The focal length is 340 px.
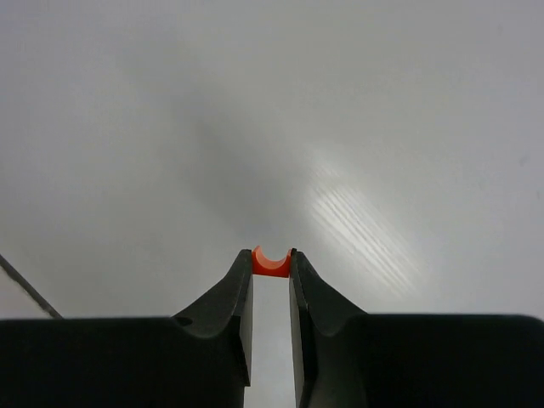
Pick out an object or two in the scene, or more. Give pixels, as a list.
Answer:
- red-orange brick (270, 263)

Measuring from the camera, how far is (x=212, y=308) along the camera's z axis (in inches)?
3.24

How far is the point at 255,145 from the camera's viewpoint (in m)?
0.352

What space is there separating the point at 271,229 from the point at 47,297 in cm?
27.0

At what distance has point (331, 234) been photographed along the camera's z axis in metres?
0.355

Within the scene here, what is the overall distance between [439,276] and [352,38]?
10.37 inches

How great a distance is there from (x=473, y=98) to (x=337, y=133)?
0.141m

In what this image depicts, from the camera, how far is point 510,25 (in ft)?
1.081

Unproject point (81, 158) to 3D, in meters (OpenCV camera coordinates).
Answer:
(-0.216, -0.055, 0.364)

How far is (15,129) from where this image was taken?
0.365 metres

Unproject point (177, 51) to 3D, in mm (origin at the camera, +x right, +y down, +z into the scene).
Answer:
(-106, -165, 349)

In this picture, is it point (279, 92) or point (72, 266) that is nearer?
point (279, 92)

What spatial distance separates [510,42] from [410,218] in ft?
0.658

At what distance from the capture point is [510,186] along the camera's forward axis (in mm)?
341

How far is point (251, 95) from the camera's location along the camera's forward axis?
1.142 feet

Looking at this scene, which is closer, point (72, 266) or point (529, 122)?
point (529, 122)

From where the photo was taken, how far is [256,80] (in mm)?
347
